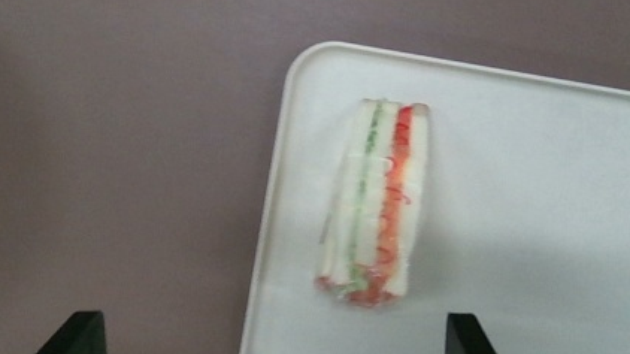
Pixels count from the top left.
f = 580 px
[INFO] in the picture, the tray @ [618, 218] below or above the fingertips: above
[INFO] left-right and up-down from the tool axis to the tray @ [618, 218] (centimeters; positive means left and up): (-22.0, -4.6)
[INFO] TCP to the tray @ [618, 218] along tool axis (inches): 9.2
